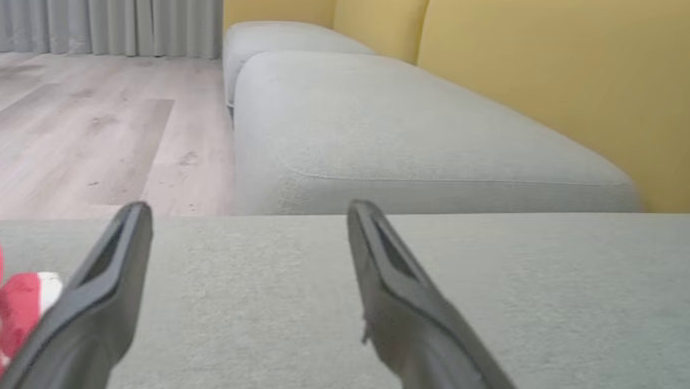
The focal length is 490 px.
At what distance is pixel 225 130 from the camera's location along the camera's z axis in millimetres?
1899

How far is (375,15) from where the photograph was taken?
6.804ft

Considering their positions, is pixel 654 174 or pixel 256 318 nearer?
pixel 256 318

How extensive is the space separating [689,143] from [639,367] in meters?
0.600

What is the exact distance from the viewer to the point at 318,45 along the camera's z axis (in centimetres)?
183.0

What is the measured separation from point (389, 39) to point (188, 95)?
1072 millimetres

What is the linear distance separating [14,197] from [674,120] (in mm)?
1397

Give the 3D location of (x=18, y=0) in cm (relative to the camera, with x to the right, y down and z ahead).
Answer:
(-227.1, -137.3, 302.1)

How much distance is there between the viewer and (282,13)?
2797mm

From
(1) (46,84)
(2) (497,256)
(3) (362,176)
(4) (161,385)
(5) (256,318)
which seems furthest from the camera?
(1) (46,84)

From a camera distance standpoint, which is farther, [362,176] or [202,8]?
[202,8]

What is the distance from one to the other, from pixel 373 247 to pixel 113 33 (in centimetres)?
378.2

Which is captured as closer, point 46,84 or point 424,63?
point 424,63

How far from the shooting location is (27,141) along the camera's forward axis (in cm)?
154.4

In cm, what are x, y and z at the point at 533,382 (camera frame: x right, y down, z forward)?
(9.6, 9.8, 28.0)

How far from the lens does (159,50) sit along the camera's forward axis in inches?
134.41

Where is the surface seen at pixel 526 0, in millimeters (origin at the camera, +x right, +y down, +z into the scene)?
(396, -430, 1157)

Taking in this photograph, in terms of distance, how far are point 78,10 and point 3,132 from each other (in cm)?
201.1

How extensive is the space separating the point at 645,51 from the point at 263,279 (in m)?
0.792

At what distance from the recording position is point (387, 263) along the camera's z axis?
8.9 cm

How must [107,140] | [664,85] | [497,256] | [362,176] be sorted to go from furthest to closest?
1. [107,140]
2. [664,85]
3. [362,176]
4. [497,256]

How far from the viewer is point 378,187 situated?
67.5cm

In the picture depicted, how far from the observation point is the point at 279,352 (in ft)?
0.887
